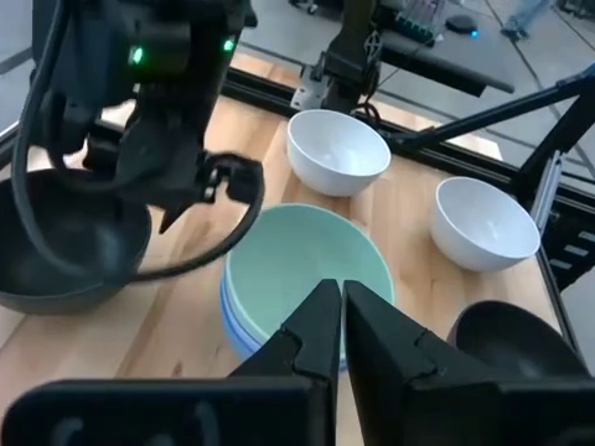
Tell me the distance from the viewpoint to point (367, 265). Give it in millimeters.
371

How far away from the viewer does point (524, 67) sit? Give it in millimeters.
3075

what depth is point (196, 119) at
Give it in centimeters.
29.9

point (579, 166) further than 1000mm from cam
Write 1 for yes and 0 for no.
1

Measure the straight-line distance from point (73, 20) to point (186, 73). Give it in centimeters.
7.6

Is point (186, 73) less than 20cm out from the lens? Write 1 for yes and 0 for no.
0

